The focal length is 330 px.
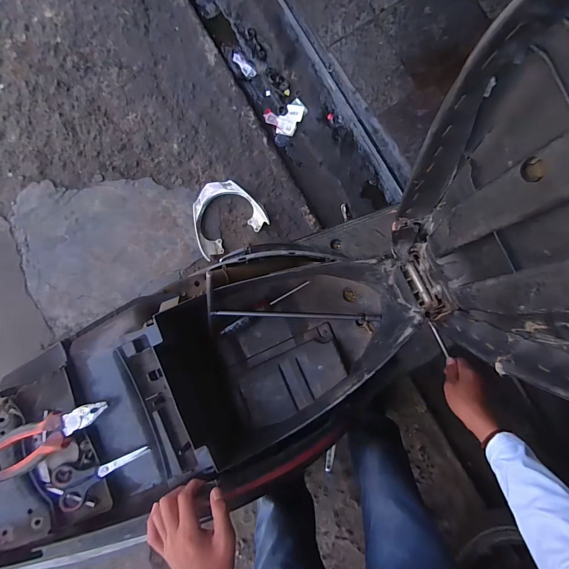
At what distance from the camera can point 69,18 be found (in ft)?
4.262

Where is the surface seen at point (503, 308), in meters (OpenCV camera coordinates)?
(0.226, 0.024, 0.339)

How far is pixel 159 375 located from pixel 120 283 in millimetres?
869

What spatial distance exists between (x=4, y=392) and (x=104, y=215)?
93.5 cm

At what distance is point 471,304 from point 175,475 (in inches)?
17.83

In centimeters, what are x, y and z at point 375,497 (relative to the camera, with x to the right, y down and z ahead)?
(16.9, 39.7, 61.3)

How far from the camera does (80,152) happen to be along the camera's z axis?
1.308 m

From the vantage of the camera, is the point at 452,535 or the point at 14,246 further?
the point at 14,246

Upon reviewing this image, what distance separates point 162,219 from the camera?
1.259m

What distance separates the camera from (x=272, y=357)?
23.14 inches

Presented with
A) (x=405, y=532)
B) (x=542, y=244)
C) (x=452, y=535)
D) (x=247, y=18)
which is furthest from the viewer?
(x=247, y=18)

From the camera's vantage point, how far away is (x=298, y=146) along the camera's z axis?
1.184 meters

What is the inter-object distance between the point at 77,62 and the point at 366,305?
151.1 centimetres

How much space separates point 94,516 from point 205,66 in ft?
4.435

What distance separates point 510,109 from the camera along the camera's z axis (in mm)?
275

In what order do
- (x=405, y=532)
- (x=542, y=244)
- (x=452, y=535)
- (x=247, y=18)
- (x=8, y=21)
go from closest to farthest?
(x=542, y=244) → (x=405, y=532) → (x=452, y=535) → (x=247, y=18) → (x=8, y=21)

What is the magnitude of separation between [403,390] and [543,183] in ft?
3.132

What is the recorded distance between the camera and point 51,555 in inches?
17.20

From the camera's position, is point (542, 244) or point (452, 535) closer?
point (542, 244)

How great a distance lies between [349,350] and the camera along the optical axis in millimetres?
598

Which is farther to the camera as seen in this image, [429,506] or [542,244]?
[429,506]

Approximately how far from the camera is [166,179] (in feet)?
4.077

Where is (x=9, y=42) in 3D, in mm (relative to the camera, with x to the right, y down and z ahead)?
(-1125, -987, 1344)
